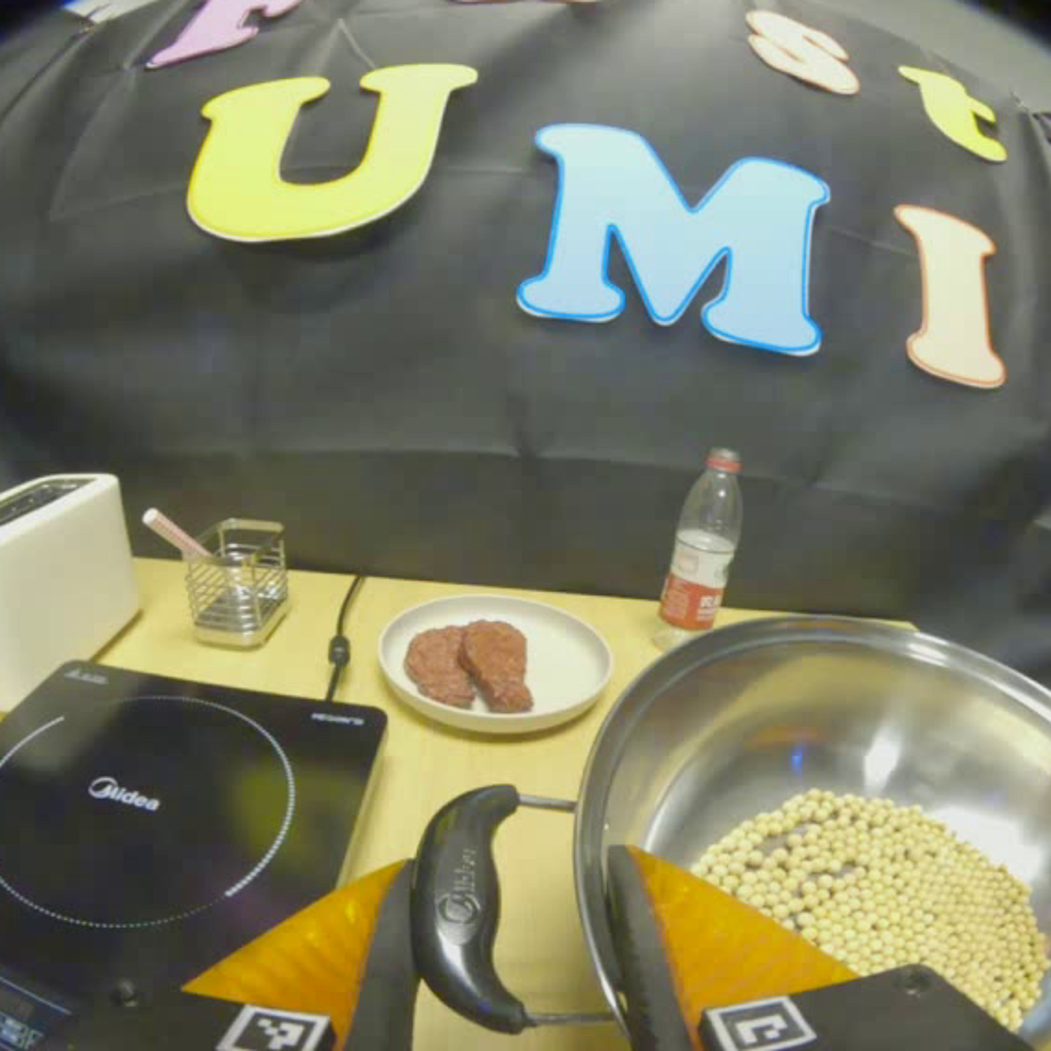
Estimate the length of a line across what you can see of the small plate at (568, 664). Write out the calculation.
Physical span ≈ 21.7 cm
Edge pixels: (381, 657), (611, 671)
Apparent span = √((611 − 381)² + (671 − 657)²) = 230 px
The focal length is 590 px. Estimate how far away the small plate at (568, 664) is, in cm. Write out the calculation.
Depth = focal length × physical span ÷ apparent span = 590 × 21.7 ÷ 230 = 55.7 cm
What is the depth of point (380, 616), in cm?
64.3
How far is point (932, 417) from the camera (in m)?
0.617
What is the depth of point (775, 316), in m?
0.587
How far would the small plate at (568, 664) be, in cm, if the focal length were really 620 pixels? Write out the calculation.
Depth = focal length × physical span ÷ apparent span = 620 × 21.7 ÷ 230 = 58.5 cm
